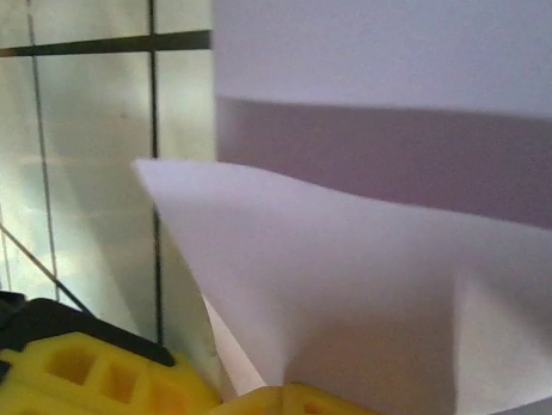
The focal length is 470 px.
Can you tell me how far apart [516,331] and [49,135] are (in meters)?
0.186

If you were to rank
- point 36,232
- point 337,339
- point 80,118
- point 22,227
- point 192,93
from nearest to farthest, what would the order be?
point 337,339
point 192,93
point 80,118
point 36,232
point 22,227

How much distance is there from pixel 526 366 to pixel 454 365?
10 mm

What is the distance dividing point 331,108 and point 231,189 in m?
0.033

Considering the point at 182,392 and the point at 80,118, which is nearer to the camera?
the point at 182,392

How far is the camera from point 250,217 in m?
0.100

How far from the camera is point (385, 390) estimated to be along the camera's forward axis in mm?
78

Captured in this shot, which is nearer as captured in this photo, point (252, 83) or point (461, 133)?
point (461, 133)

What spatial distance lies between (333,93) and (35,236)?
203 millimetres

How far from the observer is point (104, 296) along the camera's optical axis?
17.1 centimetres

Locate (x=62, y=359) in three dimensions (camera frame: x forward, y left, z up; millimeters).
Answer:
(105, 49, -35)

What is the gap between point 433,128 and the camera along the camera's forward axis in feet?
0.217

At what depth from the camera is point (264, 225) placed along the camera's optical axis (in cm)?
9.6

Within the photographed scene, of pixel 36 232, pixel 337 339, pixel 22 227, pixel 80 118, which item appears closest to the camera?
pixel 337 339

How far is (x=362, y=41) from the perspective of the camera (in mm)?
73

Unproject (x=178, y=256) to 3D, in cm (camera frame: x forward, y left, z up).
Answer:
(12.5, 2.6, -1.3)

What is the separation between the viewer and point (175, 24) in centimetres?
11.1

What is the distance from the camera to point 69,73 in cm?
16.5

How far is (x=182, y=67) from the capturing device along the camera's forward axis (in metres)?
0.111

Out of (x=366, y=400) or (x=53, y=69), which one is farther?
(x=53, y=69)

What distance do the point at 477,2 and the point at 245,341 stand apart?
80 millimetres

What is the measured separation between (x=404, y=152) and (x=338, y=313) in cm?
3.1

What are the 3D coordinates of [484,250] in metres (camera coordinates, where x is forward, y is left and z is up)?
(0.063, -0.028, -0.006)
